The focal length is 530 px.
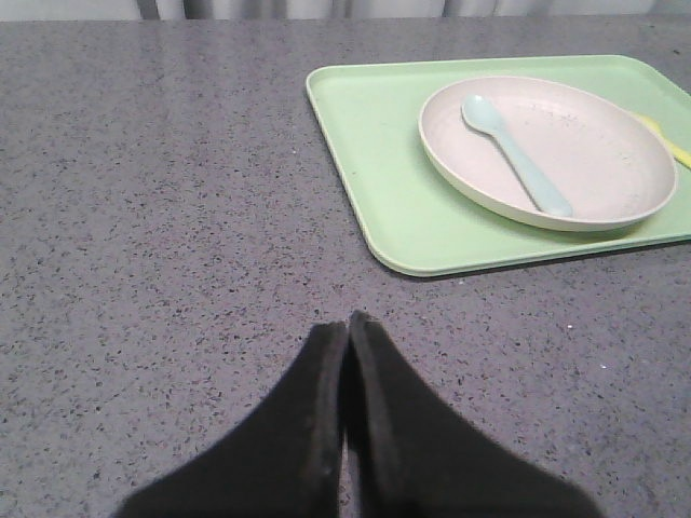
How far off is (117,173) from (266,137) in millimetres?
117

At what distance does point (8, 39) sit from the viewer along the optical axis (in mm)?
518

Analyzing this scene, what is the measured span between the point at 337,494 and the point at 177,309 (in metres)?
0.247

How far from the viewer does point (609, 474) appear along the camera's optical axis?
0.849ft

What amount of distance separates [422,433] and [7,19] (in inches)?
25.35

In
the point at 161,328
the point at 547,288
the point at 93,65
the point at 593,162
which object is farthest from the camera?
the point at 93,65

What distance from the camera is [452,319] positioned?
1.042 ft

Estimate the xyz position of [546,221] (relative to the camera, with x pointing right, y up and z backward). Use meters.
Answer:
(0.134, 0.009, -0.354)

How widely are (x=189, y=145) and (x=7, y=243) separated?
0.479ft

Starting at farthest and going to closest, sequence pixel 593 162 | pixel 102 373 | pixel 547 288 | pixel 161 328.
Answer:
pixel 593 162 > pixel 547 288 > pixel 161 328 > pixel 102 373

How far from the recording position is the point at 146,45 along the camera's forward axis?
0.534 m

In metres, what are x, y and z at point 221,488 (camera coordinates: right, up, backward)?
(-0.014, -0.029, -0.060)

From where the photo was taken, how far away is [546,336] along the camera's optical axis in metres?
0.315

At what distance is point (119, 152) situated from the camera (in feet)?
1.331

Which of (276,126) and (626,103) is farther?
(626,103)

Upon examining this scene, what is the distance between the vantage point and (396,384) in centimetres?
8.9

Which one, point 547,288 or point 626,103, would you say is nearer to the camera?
point 547,288

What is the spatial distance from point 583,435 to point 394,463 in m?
0.247

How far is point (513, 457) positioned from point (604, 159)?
43.1cm

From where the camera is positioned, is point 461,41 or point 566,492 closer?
point 566,492

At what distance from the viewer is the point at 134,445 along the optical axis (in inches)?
9.80

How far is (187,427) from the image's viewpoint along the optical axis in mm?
257

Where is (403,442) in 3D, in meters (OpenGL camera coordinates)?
(0.008, -0.028, -0.070)
